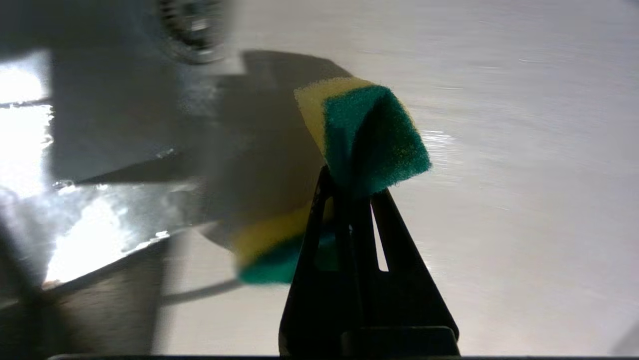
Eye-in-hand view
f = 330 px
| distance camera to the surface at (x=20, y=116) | 29.1 centimeters. |
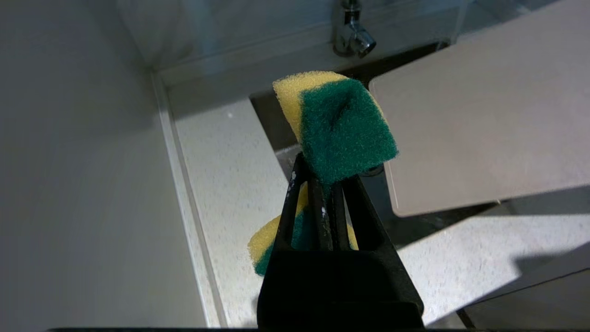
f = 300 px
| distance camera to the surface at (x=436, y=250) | 43.9 centimeters. |
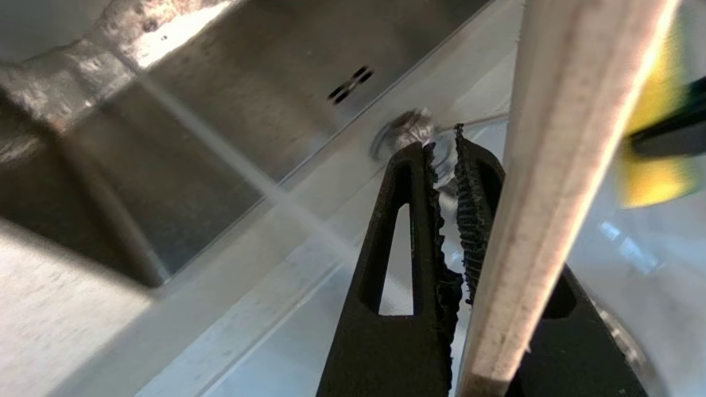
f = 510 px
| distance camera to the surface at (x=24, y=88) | 46.3 centimeters. |
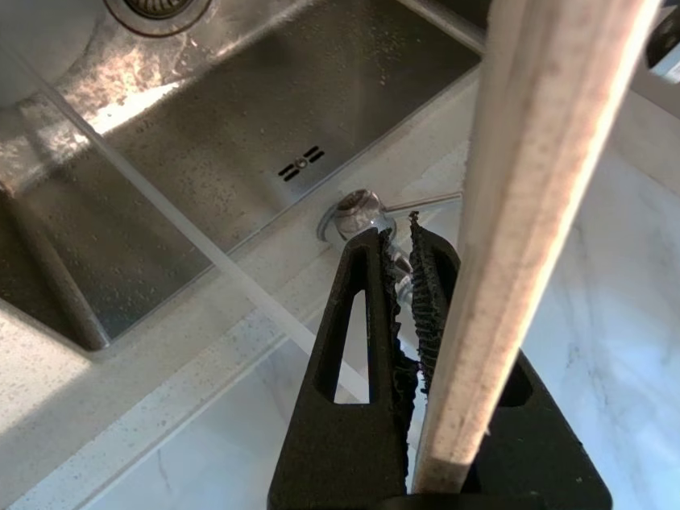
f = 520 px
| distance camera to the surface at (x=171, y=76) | 54.2 centimeters. |
